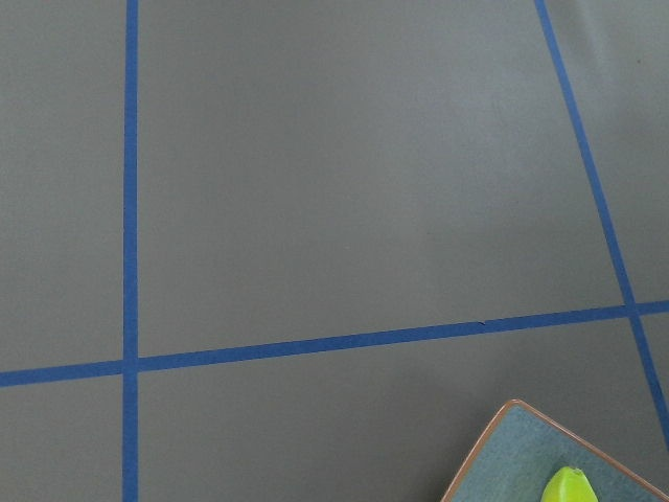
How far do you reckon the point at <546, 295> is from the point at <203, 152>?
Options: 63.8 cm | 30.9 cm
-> 30.9 cm
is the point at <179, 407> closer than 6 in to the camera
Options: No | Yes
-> No
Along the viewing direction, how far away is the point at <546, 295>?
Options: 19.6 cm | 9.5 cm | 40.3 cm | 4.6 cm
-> 40.3 cm
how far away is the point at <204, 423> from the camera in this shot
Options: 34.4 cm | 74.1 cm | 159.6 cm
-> 34.4 cm
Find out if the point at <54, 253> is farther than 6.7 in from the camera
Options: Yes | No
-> Yes
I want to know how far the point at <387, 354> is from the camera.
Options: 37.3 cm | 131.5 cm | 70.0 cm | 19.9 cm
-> 37.3 cm
